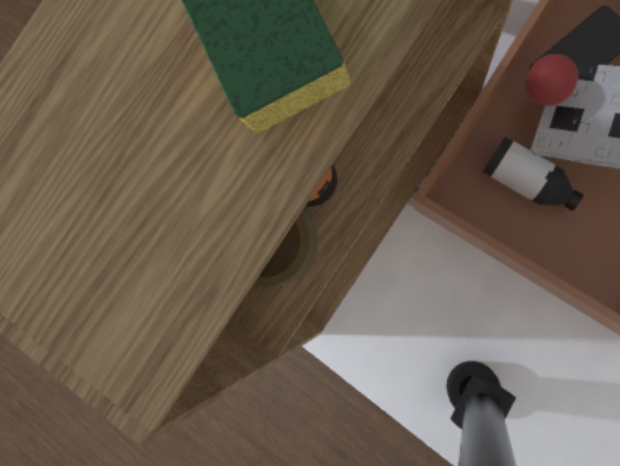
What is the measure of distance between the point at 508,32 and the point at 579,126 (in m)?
0.22

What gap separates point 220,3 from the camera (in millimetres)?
290

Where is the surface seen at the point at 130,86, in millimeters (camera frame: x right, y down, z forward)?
(-110, -90, 338)

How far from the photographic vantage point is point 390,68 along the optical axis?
1.007 ft

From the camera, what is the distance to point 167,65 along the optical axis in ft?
1.10

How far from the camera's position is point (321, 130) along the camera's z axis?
31.2cm

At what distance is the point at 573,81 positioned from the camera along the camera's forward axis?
718 millimetres

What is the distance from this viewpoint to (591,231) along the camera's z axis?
0.81 m

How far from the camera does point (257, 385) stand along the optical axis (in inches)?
73.11

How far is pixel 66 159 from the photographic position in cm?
34.2

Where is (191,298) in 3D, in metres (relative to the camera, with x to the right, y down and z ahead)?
(-0.069, 0.038, 0.320)

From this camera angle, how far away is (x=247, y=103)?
11.14 inches

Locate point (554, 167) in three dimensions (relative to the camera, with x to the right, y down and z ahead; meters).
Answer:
(0.364, -0.098, 0.781)
